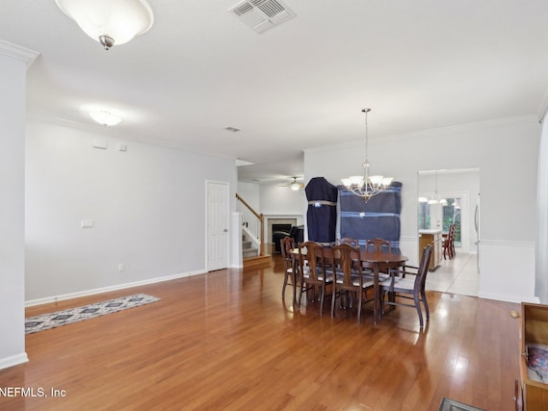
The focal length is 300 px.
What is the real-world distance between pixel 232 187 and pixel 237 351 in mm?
4960

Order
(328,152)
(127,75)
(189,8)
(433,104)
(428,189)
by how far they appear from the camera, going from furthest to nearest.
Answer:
(428,189), (328,152), (433,104), (127,75), (189,8)

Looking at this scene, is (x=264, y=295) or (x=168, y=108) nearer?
(x=168, y=108)

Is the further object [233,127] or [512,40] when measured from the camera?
[233,127]

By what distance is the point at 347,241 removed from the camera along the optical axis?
5217mm

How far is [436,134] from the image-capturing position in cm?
518

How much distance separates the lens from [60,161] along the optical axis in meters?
4.49

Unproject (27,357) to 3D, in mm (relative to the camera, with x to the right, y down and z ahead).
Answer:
(-2225, 1373, 2626)

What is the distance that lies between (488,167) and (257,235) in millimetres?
5874

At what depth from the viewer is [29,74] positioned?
304 centimetres

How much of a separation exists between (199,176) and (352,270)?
3.97 metres

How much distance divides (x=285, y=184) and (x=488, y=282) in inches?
348

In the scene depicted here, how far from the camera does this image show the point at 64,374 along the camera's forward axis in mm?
2418

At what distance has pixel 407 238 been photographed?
5473mm

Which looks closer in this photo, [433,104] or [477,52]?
[477,52]

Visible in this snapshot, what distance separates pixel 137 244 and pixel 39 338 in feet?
8.00

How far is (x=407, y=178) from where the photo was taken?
549 cm

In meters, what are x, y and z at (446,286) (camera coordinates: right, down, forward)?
(3.14, 1.48, 5.48)

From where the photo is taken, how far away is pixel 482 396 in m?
2.18

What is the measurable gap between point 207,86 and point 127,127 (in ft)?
7.56

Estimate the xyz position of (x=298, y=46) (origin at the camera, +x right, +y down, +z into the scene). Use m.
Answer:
(0.21, -1.37, 2.57)

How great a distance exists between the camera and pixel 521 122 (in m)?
4.54

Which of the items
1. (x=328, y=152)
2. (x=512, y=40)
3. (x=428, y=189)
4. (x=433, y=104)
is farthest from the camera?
(x=428, y=189)
